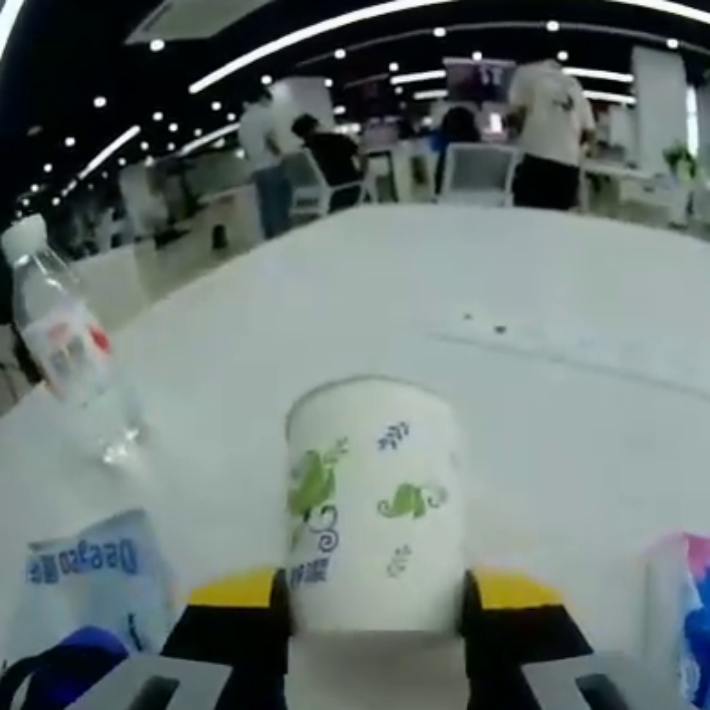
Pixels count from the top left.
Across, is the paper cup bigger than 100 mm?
nope
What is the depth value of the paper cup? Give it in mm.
100 mm
